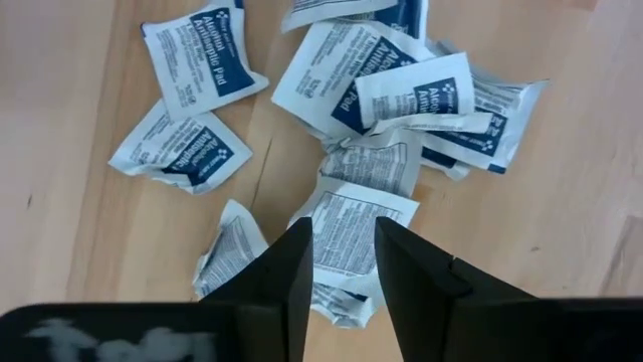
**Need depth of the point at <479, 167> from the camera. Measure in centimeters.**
13.9 cm.

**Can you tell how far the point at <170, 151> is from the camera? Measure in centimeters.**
14.8 cm.

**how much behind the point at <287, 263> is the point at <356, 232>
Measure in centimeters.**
6.7 cm.

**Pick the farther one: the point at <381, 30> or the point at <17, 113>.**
The point at <17, 113>.

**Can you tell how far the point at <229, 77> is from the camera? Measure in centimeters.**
14.4 cm.

